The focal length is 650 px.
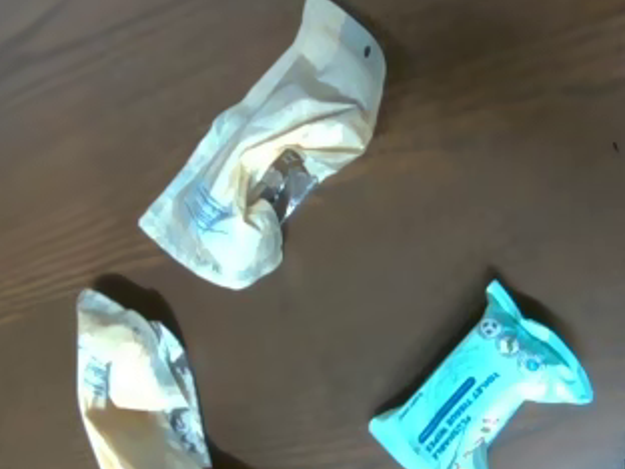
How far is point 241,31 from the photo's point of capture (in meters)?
0.525

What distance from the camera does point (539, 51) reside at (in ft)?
1.457

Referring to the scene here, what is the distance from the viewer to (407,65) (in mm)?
472

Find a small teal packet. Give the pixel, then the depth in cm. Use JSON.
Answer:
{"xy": [481, 409], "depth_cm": 37.2}

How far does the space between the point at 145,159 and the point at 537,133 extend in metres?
0.300

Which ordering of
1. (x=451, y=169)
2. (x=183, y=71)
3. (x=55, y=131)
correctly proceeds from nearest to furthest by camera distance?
1. (x=451, y=169)
2. (x=183, y=71)
3. (x=55, y=131)

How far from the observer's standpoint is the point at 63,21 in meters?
0.595

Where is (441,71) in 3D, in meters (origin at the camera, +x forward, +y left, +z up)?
(0.463, -0.087, 0.112)

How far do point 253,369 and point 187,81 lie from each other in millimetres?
242

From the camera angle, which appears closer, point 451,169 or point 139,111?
point 451,169

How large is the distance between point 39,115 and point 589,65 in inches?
17.90

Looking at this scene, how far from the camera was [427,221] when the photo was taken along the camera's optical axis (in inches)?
17.68

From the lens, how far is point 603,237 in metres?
0.412

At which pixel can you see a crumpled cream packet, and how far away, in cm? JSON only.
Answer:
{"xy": [259, 167], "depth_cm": 44.6}

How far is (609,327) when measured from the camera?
1.321 ft

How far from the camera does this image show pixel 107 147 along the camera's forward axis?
552 millimetres

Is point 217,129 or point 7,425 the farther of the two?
point 7,425

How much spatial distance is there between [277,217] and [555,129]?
7.50 inches

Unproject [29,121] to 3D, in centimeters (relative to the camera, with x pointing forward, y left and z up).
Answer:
(58.8, 26.8, 10.7)
